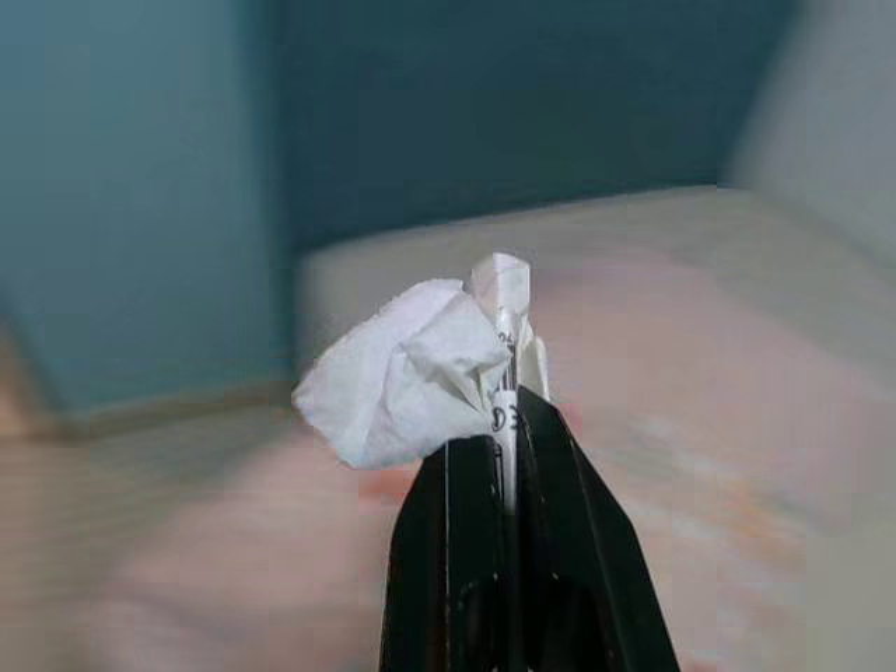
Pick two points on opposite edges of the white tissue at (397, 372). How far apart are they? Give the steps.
Actual span ~ 4.4 cm
Opposite edges: (294, 392), (542, 344)
Span in the image = sqrt((542 - 294)**2 + (392 - 344)**2) = 253 px
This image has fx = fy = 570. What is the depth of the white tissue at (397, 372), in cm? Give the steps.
Distance from the camera = focal length * actual span / span in the image = 570 * 4.4 / 253 = 9.9 cm
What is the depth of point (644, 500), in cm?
32.3
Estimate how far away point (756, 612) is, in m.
0.319
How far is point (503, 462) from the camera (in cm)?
8.4
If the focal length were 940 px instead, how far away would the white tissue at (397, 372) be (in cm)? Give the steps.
Distance from the camera = focal length * actual span / span in the image = 940 * 4.4 / 253 = 16.3 cm
